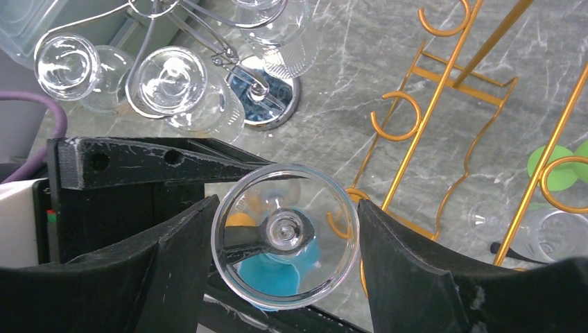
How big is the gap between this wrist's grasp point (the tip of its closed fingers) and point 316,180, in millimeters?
25

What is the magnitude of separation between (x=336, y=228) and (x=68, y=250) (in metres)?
0.129

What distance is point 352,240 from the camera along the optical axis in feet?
0.555

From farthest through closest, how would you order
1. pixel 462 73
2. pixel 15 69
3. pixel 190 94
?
pixel 15 69 > pixel 462 73 > pixel 190 94

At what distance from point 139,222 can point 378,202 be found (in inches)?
17.00

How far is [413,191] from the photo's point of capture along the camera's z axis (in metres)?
0.518

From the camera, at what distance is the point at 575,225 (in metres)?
0.328

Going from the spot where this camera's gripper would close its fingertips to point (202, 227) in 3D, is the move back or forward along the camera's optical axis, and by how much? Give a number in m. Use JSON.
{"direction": "back", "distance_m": 0.031}

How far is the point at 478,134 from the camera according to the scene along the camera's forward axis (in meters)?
0.506

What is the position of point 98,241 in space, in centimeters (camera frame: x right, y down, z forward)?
(-9.5, 3.6, 14.0)

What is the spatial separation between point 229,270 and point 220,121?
0.540 ft

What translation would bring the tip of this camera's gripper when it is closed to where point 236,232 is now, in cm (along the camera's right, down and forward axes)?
(-2.7, 1.7, 0.8)

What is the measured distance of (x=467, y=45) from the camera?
0.520 m

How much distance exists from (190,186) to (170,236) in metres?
0.110

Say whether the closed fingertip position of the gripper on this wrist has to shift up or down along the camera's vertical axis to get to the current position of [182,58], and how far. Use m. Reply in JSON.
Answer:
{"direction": "up", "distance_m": 0.102}

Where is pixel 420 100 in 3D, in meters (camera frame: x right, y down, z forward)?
(0.213, -0.114, 0.528)

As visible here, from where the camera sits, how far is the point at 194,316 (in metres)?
0.109

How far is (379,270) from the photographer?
0.101 m

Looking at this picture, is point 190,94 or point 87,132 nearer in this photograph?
point 190,94

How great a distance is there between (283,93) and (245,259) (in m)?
0.438

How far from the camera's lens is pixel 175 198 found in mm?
184

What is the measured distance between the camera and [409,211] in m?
0.517

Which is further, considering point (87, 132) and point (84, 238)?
point (87, 132)

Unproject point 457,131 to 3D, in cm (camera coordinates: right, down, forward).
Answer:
(27.2, -5.8, 51.3)

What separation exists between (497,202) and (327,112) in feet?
1.062

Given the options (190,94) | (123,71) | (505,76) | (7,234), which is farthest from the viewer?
(505,76)

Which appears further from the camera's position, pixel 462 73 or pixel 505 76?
pixel 505 76
